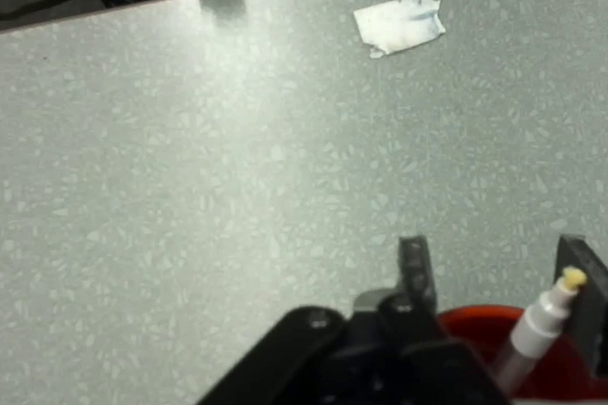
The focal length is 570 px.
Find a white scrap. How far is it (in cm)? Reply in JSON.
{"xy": [399, 26], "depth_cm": 27.0}
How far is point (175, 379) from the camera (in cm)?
24.9
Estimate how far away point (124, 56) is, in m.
0.272
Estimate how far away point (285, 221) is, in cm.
25.8
